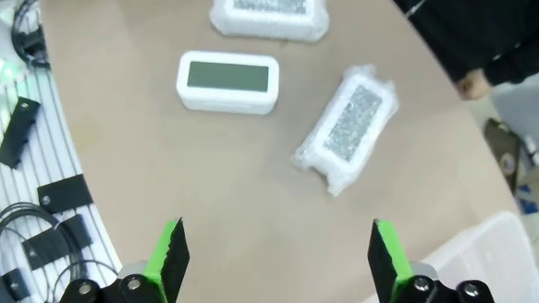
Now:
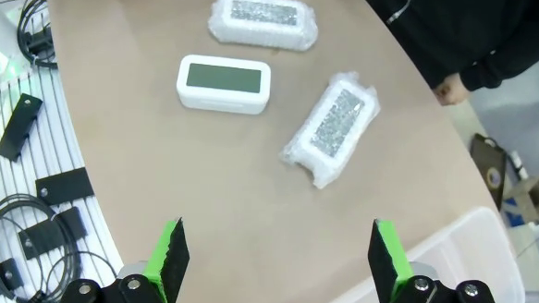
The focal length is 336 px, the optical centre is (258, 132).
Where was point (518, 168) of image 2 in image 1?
[531, 153]
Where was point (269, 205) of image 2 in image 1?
[280, 213]
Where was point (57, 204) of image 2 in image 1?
[60, 212]
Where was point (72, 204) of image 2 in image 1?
[76, 211]
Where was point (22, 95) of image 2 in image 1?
[19, 98]
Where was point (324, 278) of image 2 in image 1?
[339, 289]
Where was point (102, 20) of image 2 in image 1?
[96, 17]
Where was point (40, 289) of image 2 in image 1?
[47, 300]
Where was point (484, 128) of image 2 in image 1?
[498, 113]
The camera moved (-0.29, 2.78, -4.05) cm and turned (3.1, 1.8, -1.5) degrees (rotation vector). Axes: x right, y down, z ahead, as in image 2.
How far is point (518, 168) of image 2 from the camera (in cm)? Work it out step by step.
Match in image 1: (531, 153)
Lens distortion: too large to triangulate
Estimated depth ≈ 154.6 cm
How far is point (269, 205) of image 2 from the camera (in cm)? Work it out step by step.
Match in image 1: (280, 213)
Lens distortion: small
With the camera's turn undone = (280, 213) rotated by (-3.1, -1.8, 1.5) degrees = (267, 233)
Disparity in y = 233 - 205 = 28 px
Pixels from centre = 233 - 132 = 101 px
Depth = (focal length · move down - pixels from centre · move ahead) / disparity = (336 · 2.78 - 101 · (-4.05)) / 28 = (934.08 - (-409.05)) / 28 = 1343.13 / 28 = 48.0 cm
